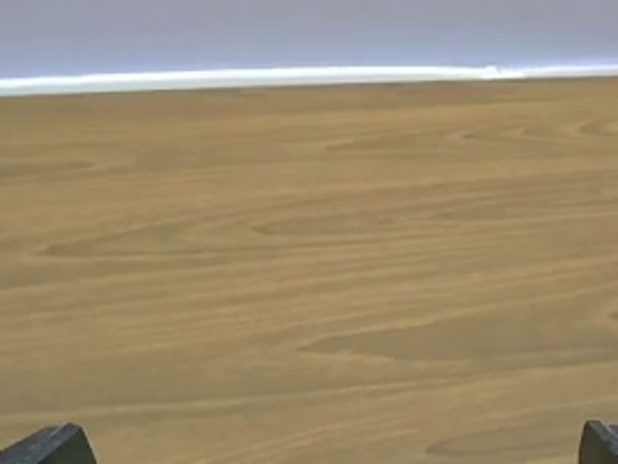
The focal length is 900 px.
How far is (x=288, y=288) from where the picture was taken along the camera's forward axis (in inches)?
19.96

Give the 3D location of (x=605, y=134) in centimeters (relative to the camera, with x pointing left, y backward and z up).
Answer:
(-21.4, -64.8, 7.0)

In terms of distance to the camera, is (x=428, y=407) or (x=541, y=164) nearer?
(x=428, y=407)

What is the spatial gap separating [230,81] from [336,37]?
8.2 cm

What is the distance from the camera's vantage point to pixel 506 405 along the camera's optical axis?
46.2 centimetres

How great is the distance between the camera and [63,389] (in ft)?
1.458

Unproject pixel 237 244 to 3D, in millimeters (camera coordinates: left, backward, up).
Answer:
(41, -530, -8)

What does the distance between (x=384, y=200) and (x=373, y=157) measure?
4.2 centimetres

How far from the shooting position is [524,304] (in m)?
0.516

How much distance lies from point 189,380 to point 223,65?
0.276 meters

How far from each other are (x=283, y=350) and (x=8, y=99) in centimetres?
26.5

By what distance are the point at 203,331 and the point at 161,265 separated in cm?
5.4

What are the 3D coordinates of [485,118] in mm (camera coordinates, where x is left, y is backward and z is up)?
(-126, -646, 80)

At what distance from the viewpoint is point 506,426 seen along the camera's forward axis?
45.2 cm

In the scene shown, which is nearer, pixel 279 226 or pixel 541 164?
pixel 279 226

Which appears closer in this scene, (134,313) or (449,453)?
(449,453)

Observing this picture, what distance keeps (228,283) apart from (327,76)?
21.7 centimetres

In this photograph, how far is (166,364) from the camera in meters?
0.461

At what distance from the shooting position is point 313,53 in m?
0.665

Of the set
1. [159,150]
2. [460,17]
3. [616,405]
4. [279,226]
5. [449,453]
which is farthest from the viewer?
[460,17]

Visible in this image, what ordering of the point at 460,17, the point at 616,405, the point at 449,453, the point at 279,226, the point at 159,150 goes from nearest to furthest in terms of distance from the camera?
the point at 449,453 → the point at 616,405 → the point at 279,226 → the point at 159,150 → the point at 460,17

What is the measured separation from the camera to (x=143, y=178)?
0.563 meters

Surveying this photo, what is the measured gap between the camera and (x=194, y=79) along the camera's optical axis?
0.644 m
